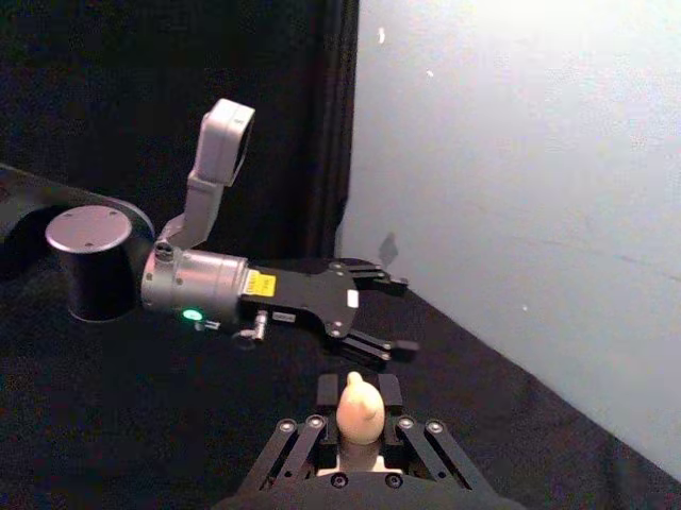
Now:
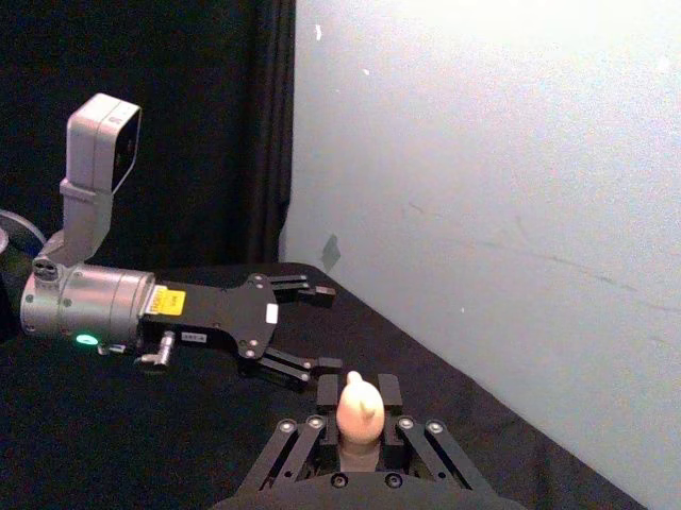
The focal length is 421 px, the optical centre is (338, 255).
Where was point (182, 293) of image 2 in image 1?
[273, 277]
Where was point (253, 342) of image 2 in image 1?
[338, 323]
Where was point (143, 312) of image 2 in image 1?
[240, 293]
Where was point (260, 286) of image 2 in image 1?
[340, 273]
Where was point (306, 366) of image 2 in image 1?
[386, 347]
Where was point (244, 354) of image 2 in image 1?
[330, 333]
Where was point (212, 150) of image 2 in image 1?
[276, 148]
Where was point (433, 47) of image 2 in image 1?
[502, 48]
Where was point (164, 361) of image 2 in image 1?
[260, 336]
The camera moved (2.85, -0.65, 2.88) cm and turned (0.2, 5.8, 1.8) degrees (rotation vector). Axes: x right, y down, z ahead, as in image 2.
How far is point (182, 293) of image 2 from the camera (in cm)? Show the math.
Match in image 1: (273, 277)
Lens distortion: small
With the camera's turn undone = (273, 277) rotated by (-0.2, -5.8, -1.8) degrees = (229, 282)
Disparity in x = 229 - 182 = 47 px
Pixels from centre = 229 - 338 = -109 px
Depth = (focal length · move right - pixels from centre · move ahead) / disparity = (421 · 2.85 - (-109) · 2.88) / 47 = (1199.85 - (-313.92)) / 47 = 1513.77 / 47 = 32.2 cm
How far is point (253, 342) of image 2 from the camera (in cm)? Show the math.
Match in image 1: (338, 323)
Lens distortion: small
With the camera's turn undone = (338, 323) rotated by (-0.2, -5.8, -1.8) degrees = (297, 325)
Disparity in x = 297 - 253 = 44 px
Pixels from centre = 297 - 338 = -41 px
Depth = (focal length · move right - pixels from centre · move ahead) / disparity = (421 · 2.85 - (-41) · 2.88) / 44 = (1199.85 - (-118.08)) / 44 = 1317.93 / 44 = 30.0 cm
